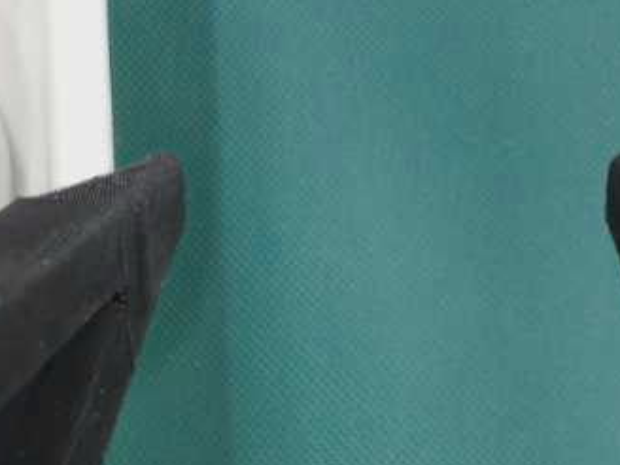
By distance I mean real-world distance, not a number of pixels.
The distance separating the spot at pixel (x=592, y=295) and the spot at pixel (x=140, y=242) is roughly 115 mm.
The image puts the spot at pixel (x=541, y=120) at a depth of 236 mm.
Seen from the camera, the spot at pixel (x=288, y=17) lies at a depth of 239 mm.
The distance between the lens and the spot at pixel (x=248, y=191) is 239 mm.
